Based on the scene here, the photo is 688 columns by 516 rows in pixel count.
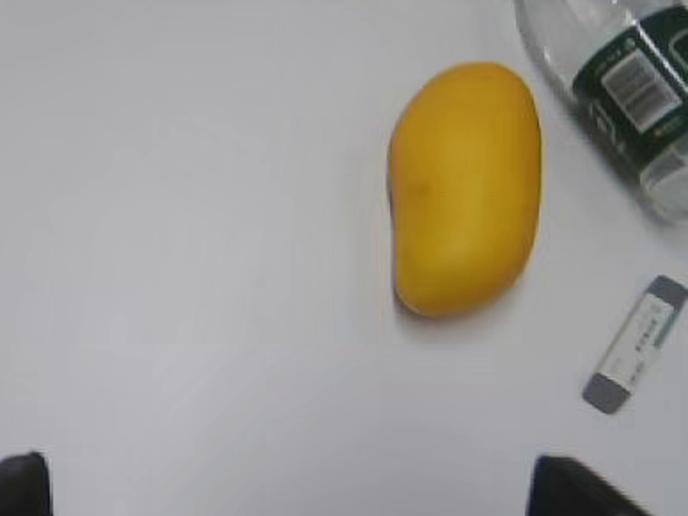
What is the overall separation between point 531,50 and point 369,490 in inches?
9.20

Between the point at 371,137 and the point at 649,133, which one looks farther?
the point at 371,137

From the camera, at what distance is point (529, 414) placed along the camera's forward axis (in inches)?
14.90

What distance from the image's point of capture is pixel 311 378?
37.5 centimetres

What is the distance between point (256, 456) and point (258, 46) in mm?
204

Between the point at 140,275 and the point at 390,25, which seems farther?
the point at 390,25

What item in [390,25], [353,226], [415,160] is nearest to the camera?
[415,160]

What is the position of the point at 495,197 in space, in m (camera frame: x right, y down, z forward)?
(0.060, -0.024, 0.358)

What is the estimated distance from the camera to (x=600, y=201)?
42.0 cm

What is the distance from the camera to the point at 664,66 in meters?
0.385

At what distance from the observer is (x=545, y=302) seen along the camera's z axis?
1.307ft

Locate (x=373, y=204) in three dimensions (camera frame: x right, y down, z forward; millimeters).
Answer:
(13, -25, 410)

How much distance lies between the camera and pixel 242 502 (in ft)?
1.160

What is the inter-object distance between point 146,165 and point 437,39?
0.522 feet

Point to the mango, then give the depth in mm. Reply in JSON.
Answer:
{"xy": [467, 188], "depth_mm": 359}

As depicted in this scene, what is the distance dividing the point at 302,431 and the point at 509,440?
8.7cm

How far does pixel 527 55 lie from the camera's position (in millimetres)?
449

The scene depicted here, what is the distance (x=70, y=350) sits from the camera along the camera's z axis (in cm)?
37.1

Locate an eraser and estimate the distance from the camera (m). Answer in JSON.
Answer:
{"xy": [633, 344], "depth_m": 0.384}
